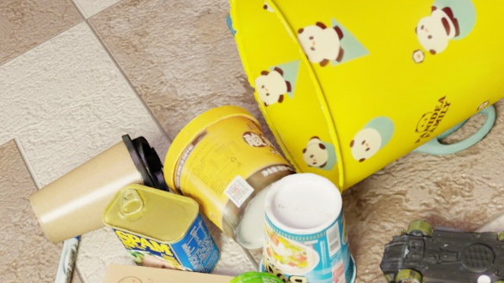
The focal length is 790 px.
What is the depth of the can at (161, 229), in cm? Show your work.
Edges: (103, 220), (213, 237)
Real size across the view ≈ 11.6 cm
Size in pixels = √((213 - 103)² + (237 - 220)²) = 111 px
Distance = focal length × real size / size in pixels = 790 × 11.6 / 111 = 82.6 cm
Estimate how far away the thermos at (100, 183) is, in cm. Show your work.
Edges: (39, 223), (158, 155)
Real size across the view ≈ 15.2 cm
Size in pixels = √((158 - 39)² + (223 - 155)²) = 137 px
Distance = focal length × real size / size in pixels = 790 × 15.2 / 137 = 87.6 cm
